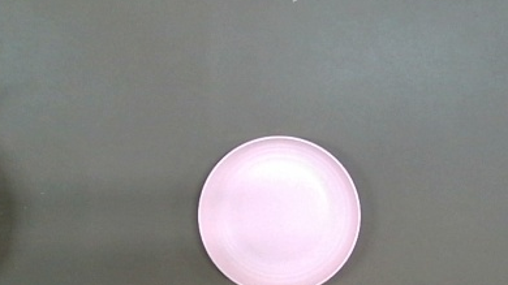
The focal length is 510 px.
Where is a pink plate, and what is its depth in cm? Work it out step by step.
Position in the image: (279, 215)
Opposite edges: (198, 222), (360, 209)
Apparent span = √((360 - 198)² + (222 - 209)²) = 163 px
Physical span ≈ 20.0 cm
Depth = focal length × physical span / apparent span = 510 × 20.0 / 163 = 62.6 cm
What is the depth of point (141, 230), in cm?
63.8
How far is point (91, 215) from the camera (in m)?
0.64
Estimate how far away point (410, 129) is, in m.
0.63
